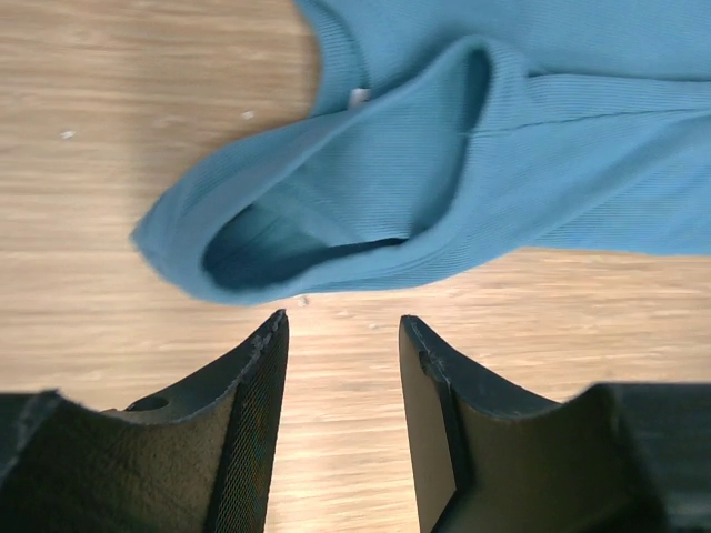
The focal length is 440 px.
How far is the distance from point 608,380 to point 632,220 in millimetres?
120

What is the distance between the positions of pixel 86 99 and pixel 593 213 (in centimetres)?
27.6

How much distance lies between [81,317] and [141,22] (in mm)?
147

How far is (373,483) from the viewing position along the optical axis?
30.5 centimetres

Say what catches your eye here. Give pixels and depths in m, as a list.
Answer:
- bare table (100, 100): 0.195 m

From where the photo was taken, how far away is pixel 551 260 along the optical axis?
26.9cm

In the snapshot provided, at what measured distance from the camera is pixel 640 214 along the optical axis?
26.8 centimetres

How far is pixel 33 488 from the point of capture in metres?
0.03

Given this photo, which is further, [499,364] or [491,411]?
[499,364]

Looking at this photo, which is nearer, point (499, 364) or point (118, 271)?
point (118, 271)

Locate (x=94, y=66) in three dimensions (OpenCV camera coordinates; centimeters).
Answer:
(-11.6, -9.0, 19.0)

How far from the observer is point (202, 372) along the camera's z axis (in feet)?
0.30

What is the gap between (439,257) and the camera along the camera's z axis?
0.790 ft

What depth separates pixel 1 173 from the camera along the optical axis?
0.649ft

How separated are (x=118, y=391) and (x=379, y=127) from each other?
0.20 metres

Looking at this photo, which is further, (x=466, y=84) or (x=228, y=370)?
(x=466, y=84)

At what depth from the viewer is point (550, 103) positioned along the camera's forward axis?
23.3cm

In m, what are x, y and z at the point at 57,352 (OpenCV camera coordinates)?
(-0.160, 0.045, 0.231)
